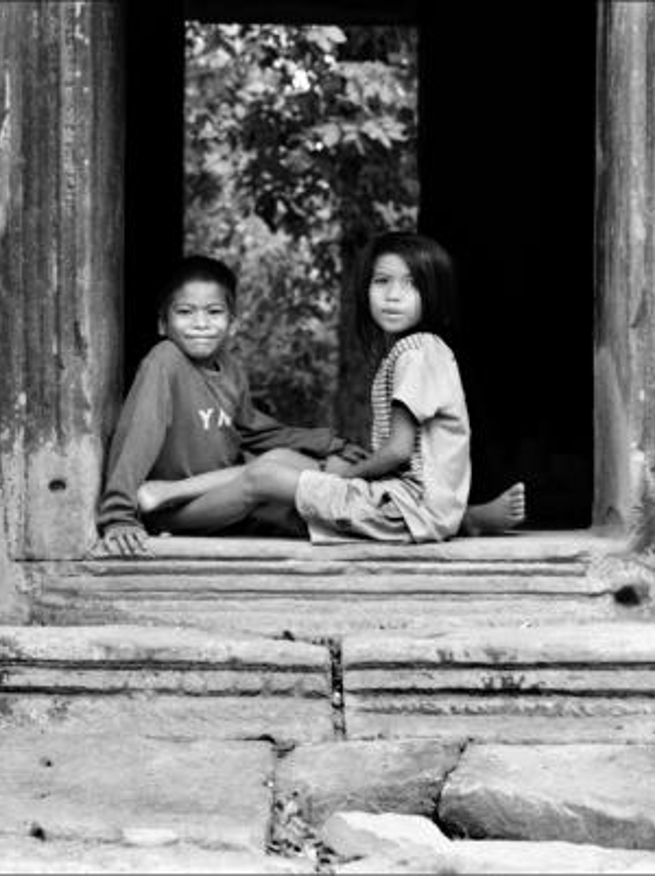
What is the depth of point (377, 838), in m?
3.908
